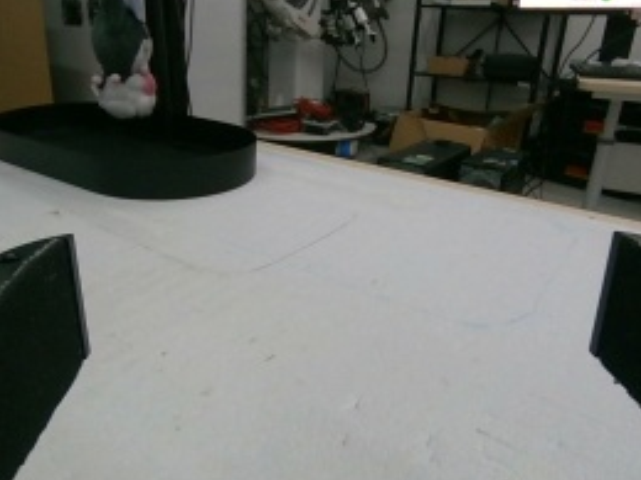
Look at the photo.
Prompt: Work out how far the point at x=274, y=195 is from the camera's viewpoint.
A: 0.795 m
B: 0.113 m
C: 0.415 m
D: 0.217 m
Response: C

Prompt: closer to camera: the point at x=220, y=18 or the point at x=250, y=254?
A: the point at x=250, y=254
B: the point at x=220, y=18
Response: A

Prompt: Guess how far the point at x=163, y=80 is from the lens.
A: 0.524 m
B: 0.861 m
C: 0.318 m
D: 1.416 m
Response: A

